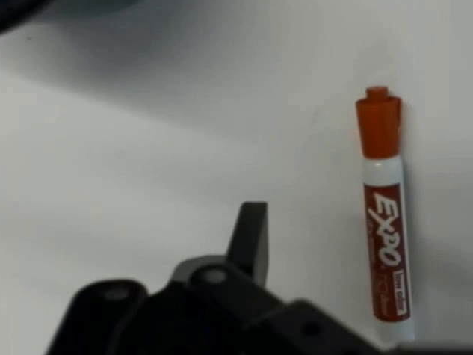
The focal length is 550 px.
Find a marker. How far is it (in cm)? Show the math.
Pixel: (380, 105)
Edges: (365, 216), (405, 213)
Size in the image = √((405 - 365)² + (216 - 213)²) = 40 px
Physical size ≈ 1.7 cm
Depth = focal length · physical size / size in the image = 550 · 1.7 / 40 = 23.4 cm
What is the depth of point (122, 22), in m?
0.226
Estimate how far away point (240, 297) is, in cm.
10.8
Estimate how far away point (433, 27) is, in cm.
22.0
